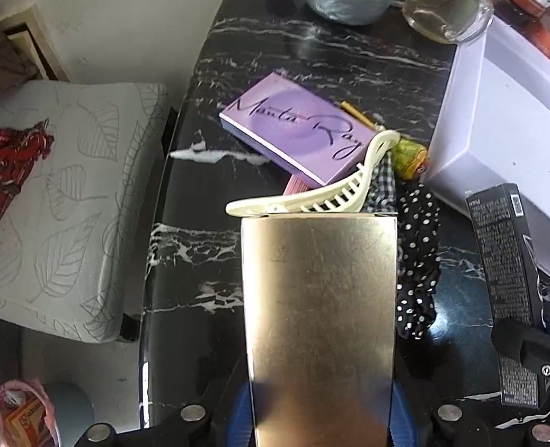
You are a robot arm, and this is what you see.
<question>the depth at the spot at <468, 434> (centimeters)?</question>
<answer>5.5 centimeters.</answer>
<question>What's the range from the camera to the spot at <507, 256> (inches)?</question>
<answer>5.1 inches.</answer>
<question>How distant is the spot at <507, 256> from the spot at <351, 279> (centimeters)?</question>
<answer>10.1 centimeters.</answer>
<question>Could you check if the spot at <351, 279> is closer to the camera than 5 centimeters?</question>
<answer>No.</answer>
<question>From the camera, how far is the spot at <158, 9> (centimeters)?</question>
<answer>47.5 centimeters.</answer>
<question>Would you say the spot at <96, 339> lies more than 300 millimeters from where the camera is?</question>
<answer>Yes.</answer>
